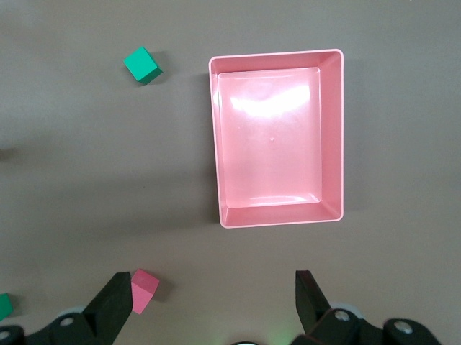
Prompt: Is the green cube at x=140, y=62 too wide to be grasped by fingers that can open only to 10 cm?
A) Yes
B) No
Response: B

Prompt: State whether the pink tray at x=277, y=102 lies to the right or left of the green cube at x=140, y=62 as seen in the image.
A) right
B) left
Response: A

